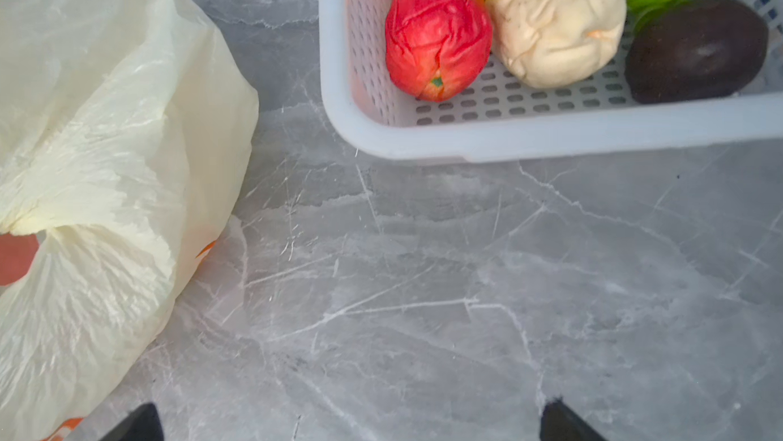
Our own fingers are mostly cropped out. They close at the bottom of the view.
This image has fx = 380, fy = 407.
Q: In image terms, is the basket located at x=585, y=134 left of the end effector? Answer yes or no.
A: no
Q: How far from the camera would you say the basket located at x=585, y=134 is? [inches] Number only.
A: 6.0
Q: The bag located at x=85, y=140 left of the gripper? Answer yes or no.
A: yes
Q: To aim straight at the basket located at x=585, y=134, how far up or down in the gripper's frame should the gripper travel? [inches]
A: 1.7 up
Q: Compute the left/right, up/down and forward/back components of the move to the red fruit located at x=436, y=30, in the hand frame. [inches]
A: 2.1 right, 2.8 up and 6.9 forward
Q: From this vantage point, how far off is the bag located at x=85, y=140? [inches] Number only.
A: 6.8
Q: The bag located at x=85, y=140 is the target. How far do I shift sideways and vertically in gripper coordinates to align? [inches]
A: 4.6 left and 1.4 up
